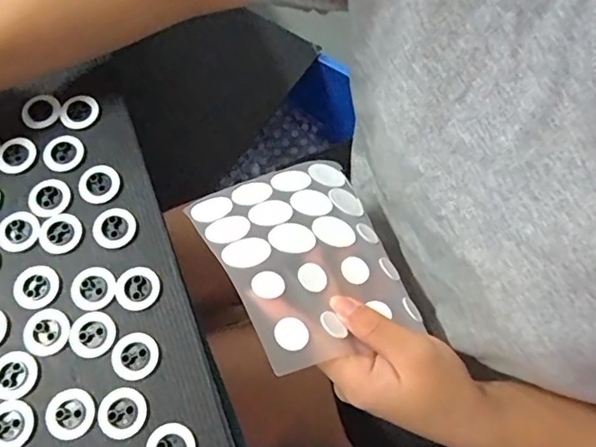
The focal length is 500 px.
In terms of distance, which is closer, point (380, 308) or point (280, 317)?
point (280, 317)

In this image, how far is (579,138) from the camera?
24.6 cm

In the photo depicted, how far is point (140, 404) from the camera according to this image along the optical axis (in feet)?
1.001

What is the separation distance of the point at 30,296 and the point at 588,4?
352 millimetres

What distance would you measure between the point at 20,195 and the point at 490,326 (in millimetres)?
324

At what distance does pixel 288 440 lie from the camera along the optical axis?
521 millimetres

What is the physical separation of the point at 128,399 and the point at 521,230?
248 mm

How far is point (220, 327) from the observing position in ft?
1.813

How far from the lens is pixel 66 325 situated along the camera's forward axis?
322mm

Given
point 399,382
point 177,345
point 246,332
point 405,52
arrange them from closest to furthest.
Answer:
1. point 399,382
2. point 405,52
3. point 177,345
4. point 246,332

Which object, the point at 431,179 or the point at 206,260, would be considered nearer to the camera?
the point at 431,179

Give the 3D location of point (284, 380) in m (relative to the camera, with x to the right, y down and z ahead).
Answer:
(-0.015, 0.170, 0.545)

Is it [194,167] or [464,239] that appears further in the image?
[194,167]

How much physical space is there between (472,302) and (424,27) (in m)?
0.164

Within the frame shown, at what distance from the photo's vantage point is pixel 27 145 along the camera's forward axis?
36.8cm

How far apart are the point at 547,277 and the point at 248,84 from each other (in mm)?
820

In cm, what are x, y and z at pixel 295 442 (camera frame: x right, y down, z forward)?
(-0.3, 22.7, 52.0)

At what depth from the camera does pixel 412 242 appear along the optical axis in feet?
1.197

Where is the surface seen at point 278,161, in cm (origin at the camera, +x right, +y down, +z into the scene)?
(-4.5, -14.5, 118.1)

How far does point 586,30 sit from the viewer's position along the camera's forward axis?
0.750 ft

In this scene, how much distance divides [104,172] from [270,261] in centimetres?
15.2

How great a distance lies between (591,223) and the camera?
246mm

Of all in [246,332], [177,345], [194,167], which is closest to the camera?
[177,345]
